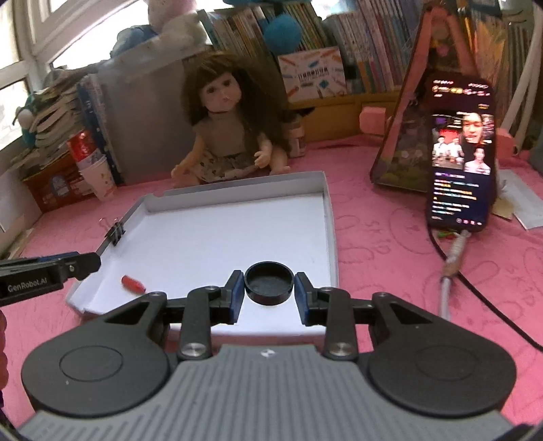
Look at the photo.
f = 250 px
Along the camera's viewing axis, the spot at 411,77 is 21.7 centimetres out.
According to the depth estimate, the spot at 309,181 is 33.8 centimetres from the camera.
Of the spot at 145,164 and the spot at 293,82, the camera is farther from the spot at 145,164.
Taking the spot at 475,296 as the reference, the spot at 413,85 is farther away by 5.6 centimetres.
